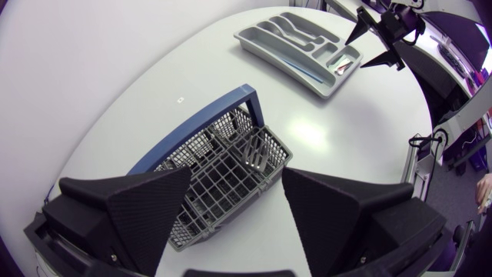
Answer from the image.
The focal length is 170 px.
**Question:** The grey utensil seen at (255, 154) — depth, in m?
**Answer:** Close to 0.244m.

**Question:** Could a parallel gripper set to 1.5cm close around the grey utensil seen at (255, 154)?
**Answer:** No.

